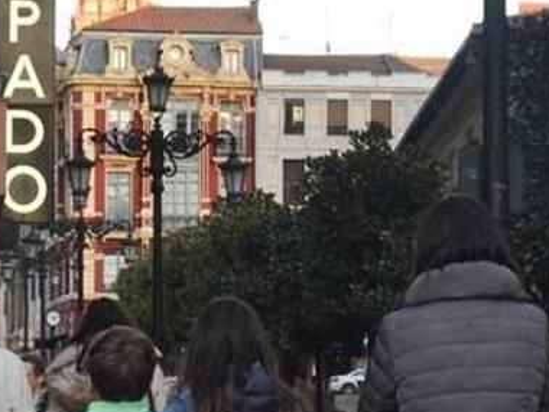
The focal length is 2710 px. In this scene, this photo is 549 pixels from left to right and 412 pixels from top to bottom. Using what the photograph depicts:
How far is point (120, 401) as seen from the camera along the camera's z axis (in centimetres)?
842

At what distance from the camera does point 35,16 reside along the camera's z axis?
49.4 metres

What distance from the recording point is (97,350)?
8.38 m

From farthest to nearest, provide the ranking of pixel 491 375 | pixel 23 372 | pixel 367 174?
1. pixel 367 174
2. pixel 23 372
3. pixel 491 375

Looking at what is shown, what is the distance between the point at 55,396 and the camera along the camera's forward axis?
13.4 meters

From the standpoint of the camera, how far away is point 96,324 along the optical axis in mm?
13146

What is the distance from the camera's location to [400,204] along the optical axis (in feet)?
186

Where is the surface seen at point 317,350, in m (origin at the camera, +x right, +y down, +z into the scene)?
(0.91, 3.10, 58.52)

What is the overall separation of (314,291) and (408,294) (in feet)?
164

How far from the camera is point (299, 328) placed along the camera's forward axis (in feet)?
193

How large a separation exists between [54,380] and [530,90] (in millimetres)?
17783

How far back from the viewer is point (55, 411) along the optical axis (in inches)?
531

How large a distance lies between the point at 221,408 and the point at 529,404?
100 cm

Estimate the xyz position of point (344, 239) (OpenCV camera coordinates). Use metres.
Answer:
(1.46, 0.70, 57.32)

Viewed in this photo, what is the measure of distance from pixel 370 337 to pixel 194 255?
69.7 ft

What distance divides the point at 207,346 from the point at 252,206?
202 feet

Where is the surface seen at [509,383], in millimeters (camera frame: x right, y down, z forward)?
(656, 498, 7683)

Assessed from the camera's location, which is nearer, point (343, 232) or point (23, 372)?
point (23, 372)

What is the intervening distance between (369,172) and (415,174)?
998mm

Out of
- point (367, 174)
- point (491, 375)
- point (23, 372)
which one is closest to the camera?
point (491, 375)

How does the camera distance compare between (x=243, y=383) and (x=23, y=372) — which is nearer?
(x=243, y=383)

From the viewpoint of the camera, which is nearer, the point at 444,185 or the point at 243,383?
the point at 243,383

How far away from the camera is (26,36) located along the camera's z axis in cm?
4942
